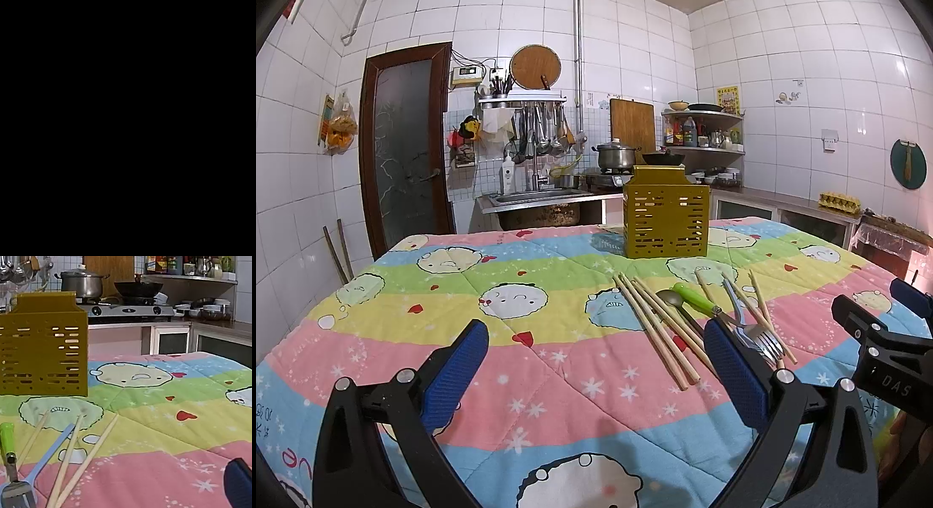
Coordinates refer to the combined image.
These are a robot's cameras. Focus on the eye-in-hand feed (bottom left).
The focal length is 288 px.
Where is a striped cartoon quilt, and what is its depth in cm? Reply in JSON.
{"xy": [196, 443], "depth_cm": 29.8}
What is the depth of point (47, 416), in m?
0.37
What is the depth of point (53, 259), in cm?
181.8
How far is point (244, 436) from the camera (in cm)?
30.5
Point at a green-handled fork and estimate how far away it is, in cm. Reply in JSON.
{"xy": [15, 481], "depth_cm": 23.1}
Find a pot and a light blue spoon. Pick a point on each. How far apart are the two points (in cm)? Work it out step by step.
Pot: pixel (82, 282), depth: about 155.3 cm
Light blue spoon: pixel (40, 467), depth: about 25.3 cm
Difference across the image: about 61.1 cm
Depth difference = 155.3 - 25.3 = 130.0 cm
Total distance = sqrt(difference across the image^2 + depth difference^2) = sqrt(61.1^2 + 130.0^2) = 143.6 cm
